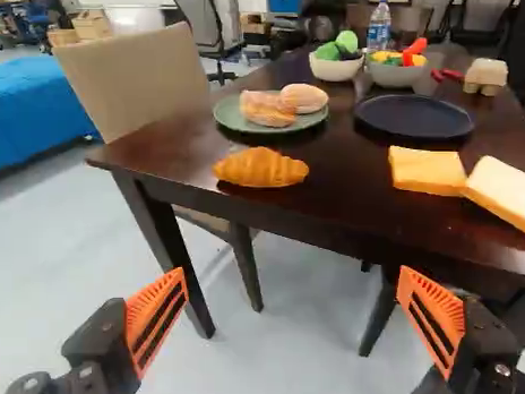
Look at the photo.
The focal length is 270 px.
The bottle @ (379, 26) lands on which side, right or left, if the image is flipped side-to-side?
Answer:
left
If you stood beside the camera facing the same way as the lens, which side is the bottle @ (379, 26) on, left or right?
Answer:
right
